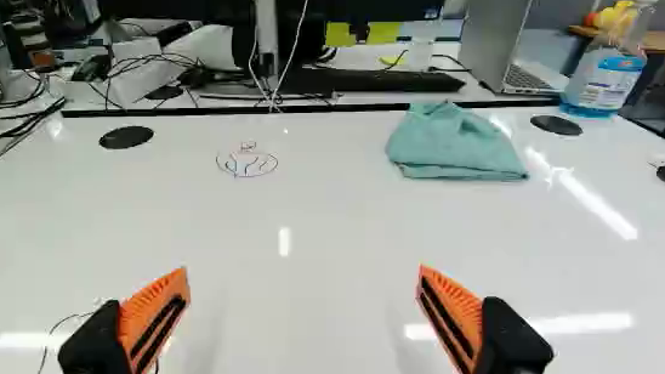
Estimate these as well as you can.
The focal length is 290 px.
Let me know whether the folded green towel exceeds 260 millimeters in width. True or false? false
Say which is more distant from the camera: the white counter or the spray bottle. the spray bottle
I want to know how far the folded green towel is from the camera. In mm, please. approx. 441 millimeters
